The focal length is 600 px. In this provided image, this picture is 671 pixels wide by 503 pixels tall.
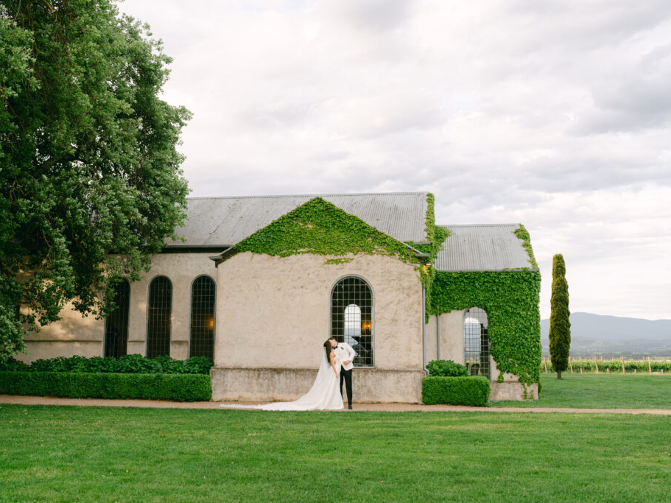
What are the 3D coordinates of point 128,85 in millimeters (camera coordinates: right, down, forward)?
(-7824, -6264, 22489)

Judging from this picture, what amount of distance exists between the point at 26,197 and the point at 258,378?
374 inches

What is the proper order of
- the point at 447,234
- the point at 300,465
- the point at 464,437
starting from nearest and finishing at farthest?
the point at 300,465
the point at 464,437
the point at 447,234

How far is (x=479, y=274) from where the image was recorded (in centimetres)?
2571

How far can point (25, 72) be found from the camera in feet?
50.0

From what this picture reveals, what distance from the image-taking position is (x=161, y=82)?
23042 millimetres

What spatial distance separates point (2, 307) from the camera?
17.2m

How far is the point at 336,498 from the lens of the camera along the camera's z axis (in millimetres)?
7781

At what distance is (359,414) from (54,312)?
1089cm

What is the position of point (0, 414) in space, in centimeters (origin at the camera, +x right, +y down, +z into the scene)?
(-873, 426, 1548)

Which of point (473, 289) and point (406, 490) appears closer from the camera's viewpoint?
point (406, 490)

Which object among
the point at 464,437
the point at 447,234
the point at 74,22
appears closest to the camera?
the point at 464,437

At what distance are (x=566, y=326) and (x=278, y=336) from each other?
23983 millimetres

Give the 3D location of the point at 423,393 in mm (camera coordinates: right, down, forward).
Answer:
(2816, 4530, 19000)

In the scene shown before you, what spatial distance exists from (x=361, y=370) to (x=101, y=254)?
1005cm

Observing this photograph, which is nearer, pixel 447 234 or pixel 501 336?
pixel 501 336

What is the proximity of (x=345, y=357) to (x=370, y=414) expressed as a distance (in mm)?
2814

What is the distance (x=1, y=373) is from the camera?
21028 mm

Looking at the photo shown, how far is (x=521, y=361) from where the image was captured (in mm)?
24746

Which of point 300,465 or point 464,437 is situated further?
point 464,437

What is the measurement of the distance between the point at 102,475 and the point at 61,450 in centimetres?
228

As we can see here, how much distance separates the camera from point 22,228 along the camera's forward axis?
2038 centimetres

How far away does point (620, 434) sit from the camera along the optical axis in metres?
12.8
